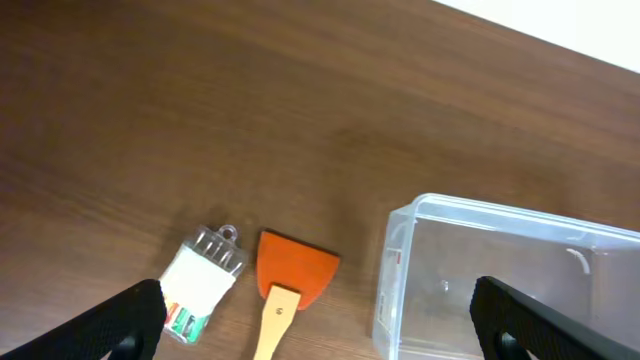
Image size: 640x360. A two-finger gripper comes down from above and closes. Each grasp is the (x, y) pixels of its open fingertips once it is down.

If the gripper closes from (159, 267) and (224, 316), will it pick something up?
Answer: Yes

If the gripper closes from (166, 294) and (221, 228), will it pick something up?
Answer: Yes

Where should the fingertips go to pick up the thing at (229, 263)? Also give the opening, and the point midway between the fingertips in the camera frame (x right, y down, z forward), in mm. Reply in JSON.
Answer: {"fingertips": [[165, 259], [231, 301]], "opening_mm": 85, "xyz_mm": [-135, 110, 356]}

